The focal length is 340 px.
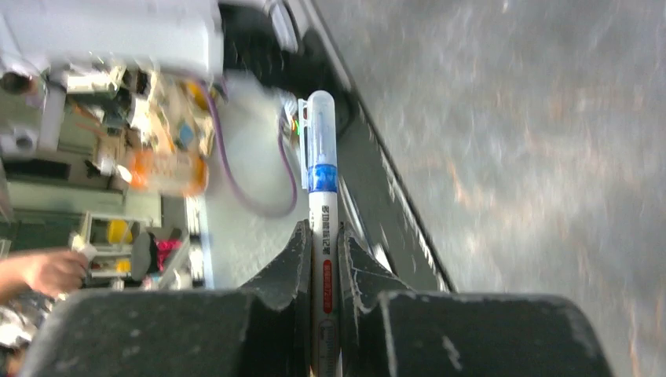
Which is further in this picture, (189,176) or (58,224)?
(58,224)

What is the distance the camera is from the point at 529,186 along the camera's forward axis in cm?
23.4

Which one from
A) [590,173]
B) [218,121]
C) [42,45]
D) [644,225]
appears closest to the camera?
[644,225]

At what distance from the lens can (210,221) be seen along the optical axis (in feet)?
2.27

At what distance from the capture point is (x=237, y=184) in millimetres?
608

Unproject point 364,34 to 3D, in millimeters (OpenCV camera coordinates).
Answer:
(38, -179, 389)

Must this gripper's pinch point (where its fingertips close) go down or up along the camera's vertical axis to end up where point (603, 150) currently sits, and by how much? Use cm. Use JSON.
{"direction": "up", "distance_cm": 4.1}

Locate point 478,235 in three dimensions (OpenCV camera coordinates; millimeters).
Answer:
(113, 35, 259)

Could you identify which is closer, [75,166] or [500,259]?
[500,259]

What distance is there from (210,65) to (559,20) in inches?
12.34

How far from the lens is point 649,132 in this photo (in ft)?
0.62

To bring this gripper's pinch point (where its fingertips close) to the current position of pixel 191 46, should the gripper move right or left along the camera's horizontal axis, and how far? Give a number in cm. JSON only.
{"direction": "left", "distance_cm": 14.2}

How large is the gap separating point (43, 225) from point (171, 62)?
176.54 inches

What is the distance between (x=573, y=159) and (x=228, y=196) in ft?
1.79

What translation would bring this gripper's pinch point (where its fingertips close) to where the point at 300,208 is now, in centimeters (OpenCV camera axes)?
(-3.9, 0.8, 29.5)

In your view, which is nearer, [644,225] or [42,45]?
[644,225]

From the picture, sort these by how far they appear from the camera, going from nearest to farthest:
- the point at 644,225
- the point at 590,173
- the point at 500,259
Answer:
the point at 644,225 → the point at 590,173 → the point at 500,259

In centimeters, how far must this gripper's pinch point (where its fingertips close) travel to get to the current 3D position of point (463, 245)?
16.0

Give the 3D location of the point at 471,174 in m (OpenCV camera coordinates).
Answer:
(0.111, -0.012, 0.268)

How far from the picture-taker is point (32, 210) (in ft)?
11.91

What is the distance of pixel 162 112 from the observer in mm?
706

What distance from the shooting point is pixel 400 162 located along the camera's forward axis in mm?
326

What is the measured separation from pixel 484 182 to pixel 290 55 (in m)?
0.27

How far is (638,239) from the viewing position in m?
0.19

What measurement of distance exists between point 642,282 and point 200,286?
674 mm

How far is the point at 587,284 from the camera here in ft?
0.67

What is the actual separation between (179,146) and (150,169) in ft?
0.30
